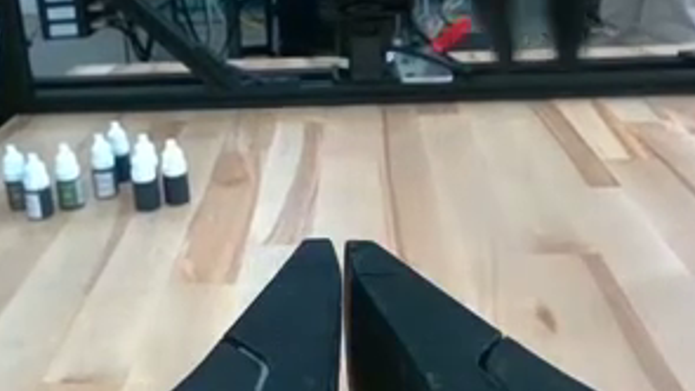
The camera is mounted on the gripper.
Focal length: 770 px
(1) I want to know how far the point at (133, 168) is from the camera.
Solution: 21.7 inches.
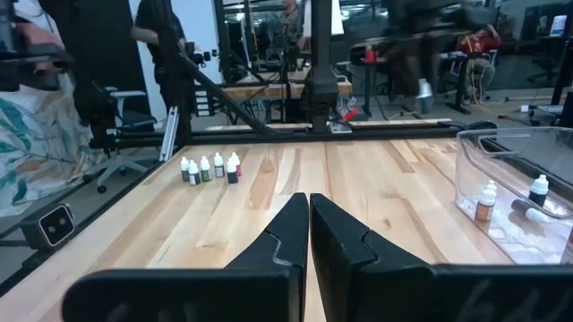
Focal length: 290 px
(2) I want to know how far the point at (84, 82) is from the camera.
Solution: 30.0 inches.
